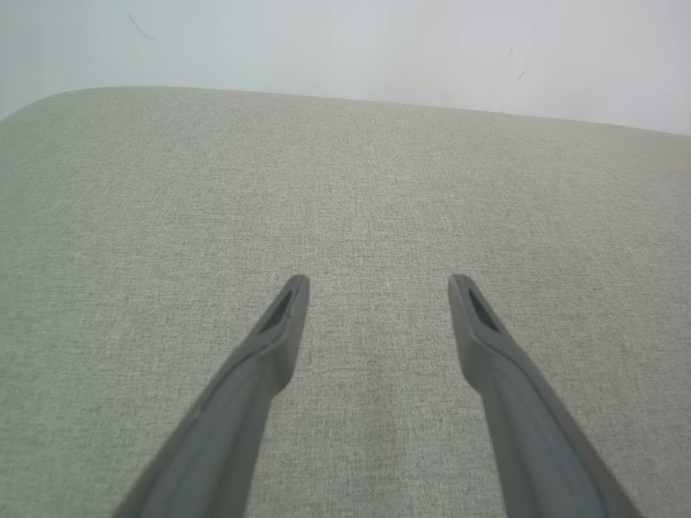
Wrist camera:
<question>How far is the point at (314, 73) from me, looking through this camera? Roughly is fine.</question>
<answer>Along the camera's viewing axis, the point at (314, 73) is 0.52 metres out.</answer>
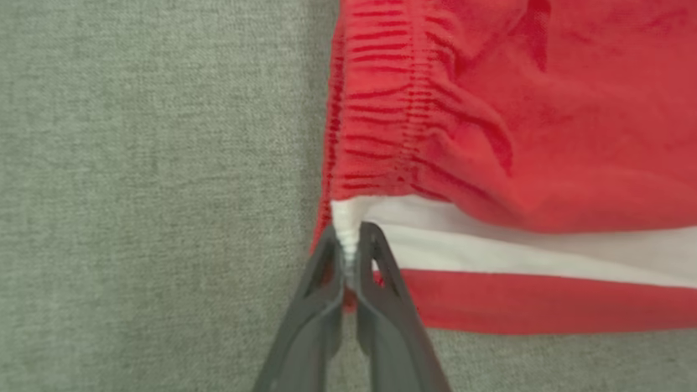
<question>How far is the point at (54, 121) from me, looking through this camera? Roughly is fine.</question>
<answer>Along the camera's viewing axis, the point at (54, 121) is 0.11 metres out.</answer>
